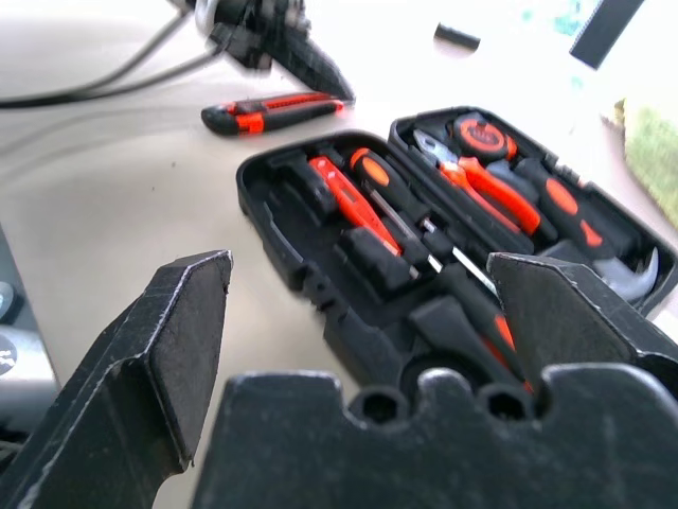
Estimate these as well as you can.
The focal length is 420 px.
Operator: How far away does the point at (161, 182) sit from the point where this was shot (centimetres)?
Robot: about 31.0 centimetres
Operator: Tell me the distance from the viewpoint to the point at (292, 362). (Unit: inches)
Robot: about 9.2 inches
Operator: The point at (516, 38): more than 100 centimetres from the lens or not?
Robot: nope
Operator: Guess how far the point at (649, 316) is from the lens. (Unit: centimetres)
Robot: about 29.1 centimetres
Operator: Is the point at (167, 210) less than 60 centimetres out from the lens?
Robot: yep
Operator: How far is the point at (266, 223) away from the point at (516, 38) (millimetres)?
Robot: about 596 millimetres
